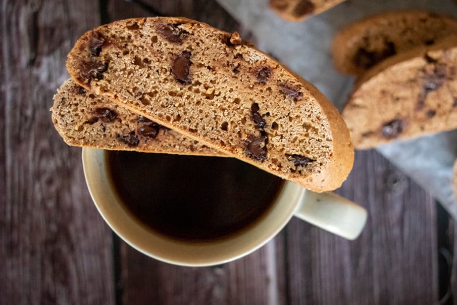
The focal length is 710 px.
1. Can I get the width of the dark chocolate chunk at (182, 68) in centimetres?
0.7cm
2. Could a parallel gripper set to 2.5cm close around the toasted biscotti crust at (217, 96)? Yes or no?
no
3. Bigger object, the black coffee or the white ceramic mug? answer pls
the white ceramic mug
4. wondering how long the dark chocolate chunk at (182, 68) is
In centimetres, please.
1.2cm
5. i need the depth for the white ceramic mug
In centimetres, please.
29.1cm
